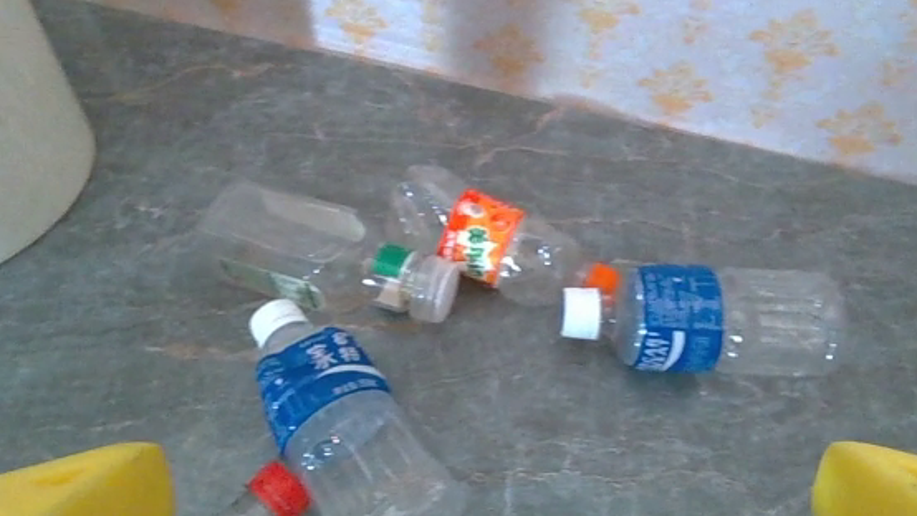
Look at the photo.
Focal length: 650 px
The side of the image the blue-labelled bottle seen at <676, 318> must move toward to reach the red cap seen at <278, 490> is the left.
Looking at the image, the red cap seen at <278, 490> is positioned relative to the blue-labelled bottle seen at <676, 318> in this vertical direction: down.
